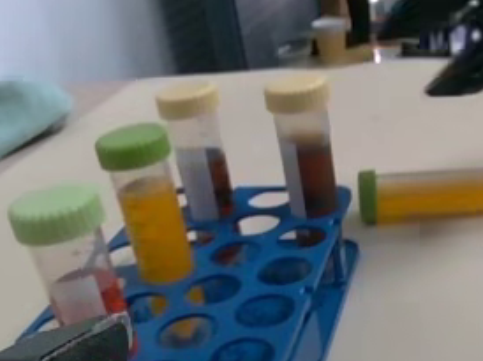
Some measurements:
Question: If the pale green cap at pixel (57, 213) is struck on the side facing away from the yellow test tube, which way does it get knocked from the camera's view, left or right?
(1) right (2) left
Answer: 1

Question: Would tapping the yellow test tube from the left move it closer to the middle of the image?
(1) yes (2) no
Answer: 2

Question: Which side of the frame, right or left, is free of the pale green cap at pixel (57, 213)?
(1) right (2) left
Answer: 1

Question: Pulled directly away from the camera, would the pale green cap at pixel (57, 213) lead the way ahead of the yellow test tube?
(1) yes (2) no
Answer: 2

